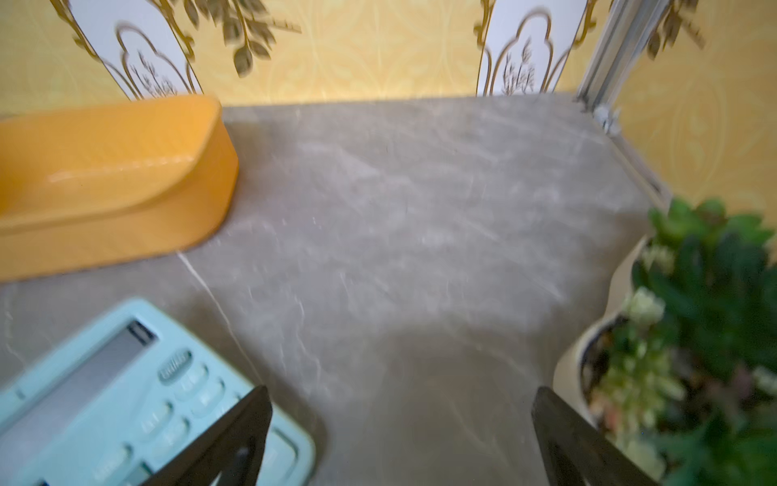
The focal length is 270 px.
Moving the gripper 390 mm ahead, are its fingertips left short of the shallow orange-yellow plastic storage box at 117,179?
no

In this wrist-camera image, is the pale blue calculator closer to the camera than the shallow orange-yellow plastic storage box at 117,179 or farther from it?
closer

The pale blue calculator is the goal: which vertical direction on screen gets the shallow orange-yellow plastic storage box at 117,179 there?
down

